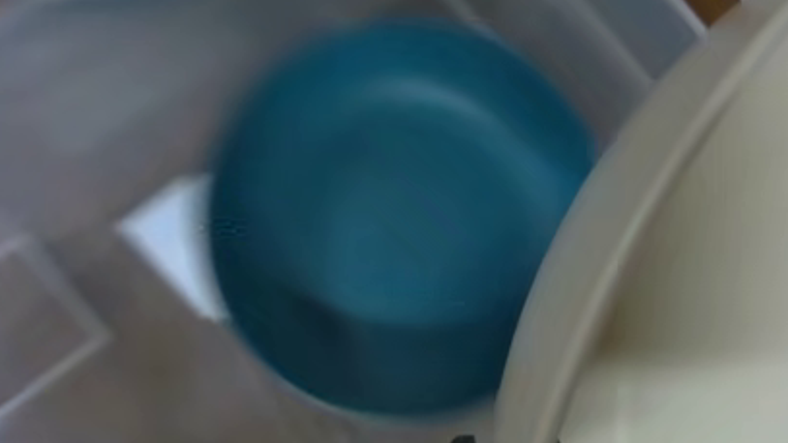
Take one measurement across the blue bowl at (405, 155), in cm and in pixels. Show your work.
Physical size: about 20.1 cm
Opposite edges: (306, 392), (460, 28)
Apparent size = sqrt((460 - 306)^2 + (392 - 28)^2) = 395 px
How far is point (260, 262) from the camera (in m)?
0.322
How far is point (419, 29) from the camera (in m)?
0.331
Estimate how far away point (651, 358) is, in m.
0.100
